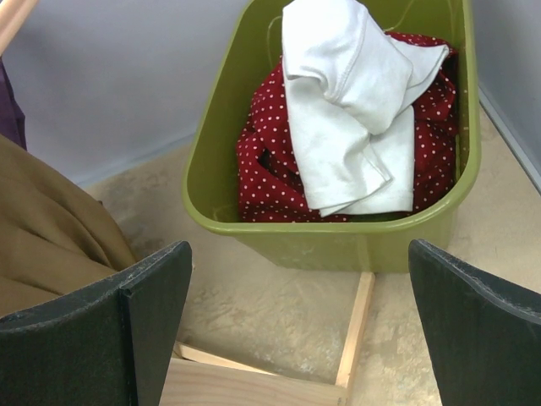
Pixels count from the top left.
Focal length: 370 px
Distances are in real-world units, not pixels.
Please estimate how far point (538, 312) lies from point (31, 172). From point (538, 312) to point (31, 172) it is 450 mm.
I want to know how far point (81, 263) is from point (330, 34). In the real scene, point (81, 263) and point (330, 34) are separated by 343 mm, point to point.
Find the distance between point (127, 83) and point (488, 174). The distance of point (127, 83) from point (488, 174) is about 550 mm.
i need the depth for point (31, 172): Measured from the camera, point (31, 172) is 400 mm away.
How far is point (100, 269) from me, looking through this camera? In this image, the depth of point (100, 269) is roughly 425 mm.
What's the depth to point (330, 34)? The picture puts point (330, 34) at a depth of 302 mm.
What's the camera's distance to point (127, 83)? Point (127, 83) appears at a camera distance of 609 mm.
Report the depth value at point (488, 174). From the look of it, point (488, 174) is 428 mm from the camera.
